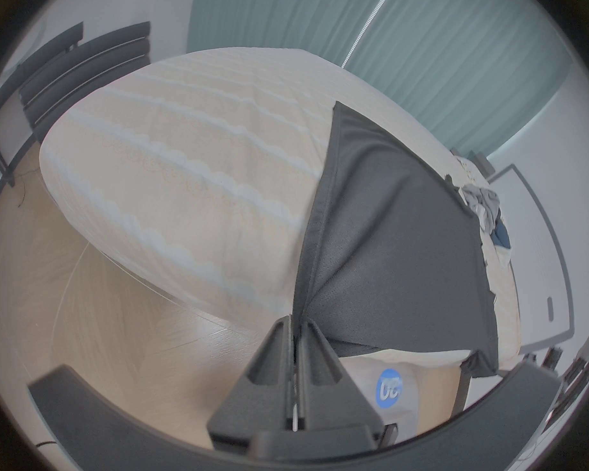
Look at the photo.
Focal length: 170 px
The straight-line distance between the surface at 374,274 and the surface at 319,291 is 0.073 metres.
Looking at the surface at 329,147 and the surface at 231,118, the one further back is the surface at 329,147.
Looking at the surface at 206,373 and the surface at 319,291, the camera sits closer to the surface at 319,291.
